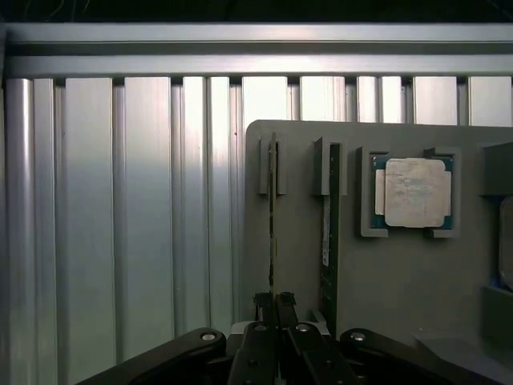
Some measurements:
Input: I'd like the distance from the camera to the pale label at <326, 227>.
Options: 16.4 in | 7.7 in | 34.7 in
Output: 7.7 in
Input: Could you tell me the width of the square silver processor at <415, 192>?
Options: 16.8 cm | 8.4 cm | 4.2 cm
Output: 4.2 cm
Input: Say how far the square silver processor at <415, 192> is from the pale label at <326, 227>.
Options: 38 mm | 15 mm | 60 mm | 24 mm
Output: 60 mm
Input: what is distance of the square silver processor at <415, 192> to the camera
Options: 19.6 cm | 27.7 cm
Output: 19.6 cm
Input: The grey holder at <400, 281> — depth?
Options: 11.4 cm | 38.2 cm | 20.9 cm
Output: 20.9 cm
